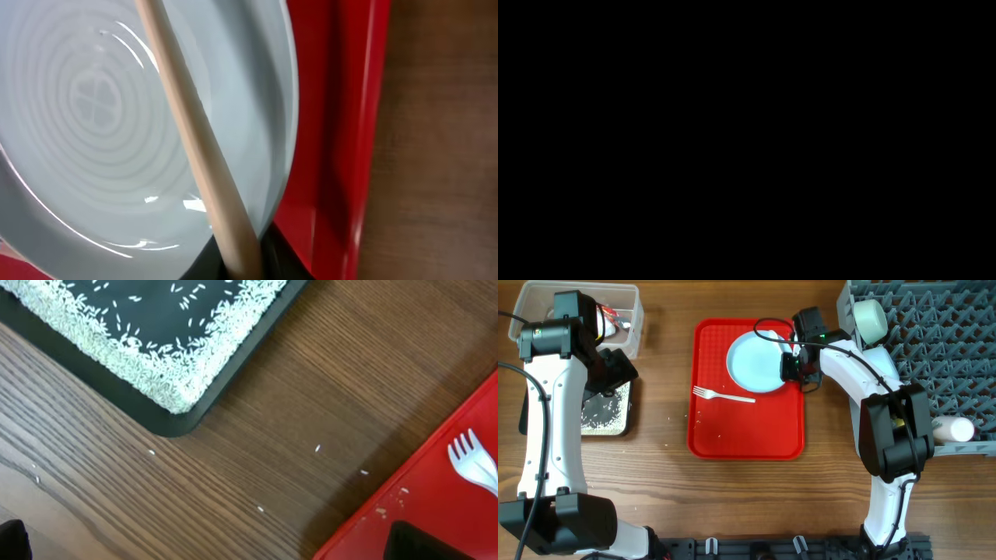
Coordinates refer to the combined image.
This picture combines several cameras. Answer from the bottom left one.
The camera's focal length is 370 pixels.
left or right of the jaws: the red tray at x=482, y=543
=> Right
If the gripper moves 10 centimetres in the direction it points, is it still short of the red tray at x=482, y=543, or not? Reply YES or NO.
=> YES
